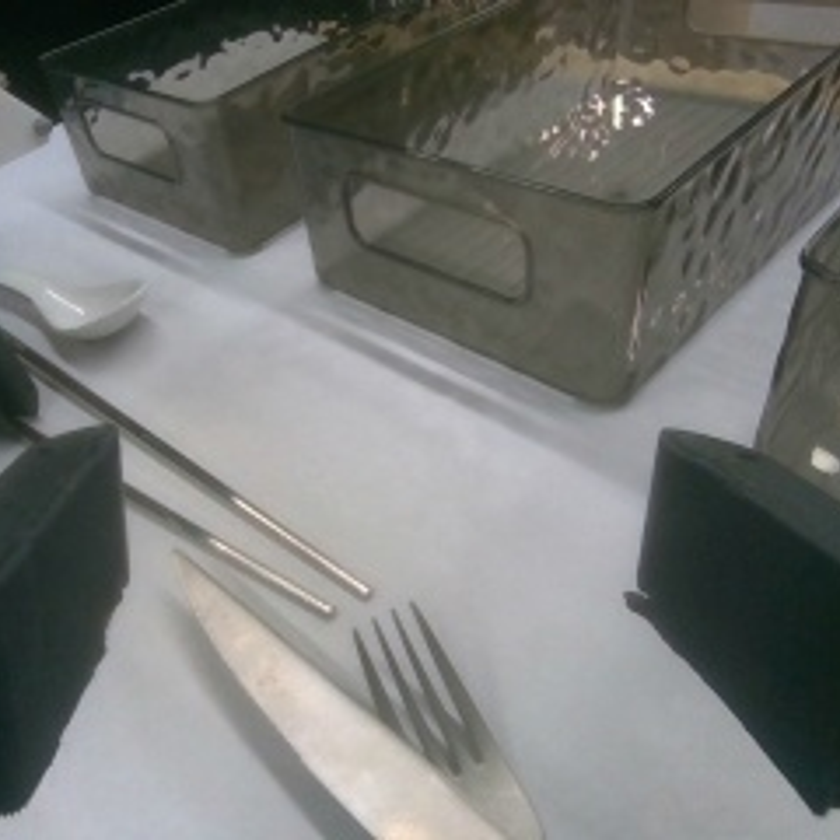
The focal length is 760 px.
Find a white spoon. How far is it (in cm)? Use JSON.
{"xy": [89, 309], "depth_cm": 33.9}
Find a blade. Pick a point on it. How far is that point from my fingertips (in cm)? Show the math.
Where the fingertips would meet: pixel (373, 479), depth ≈ 11.2 cm
Blade: pixel (383, 782), depth ≈ 16.8 cm
Forward = object depth − fingertip depth = 16.8 − 11.2 = 5.6 cm
Right of the fingertips ≈ 0.7 cm
Down from the fingertips ≈ 7.2 cm
Distance = √(forward² + right² + down²) = √(5.6² + 0.7² + 7.2²) = 9.1 cm
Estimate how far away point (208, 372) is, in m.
0.307
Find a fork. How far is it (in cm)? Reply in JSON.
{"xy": [456, 743], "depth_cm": 18.2}
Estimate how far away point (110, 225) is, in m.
0.418
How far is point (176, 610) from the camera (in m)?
0.226
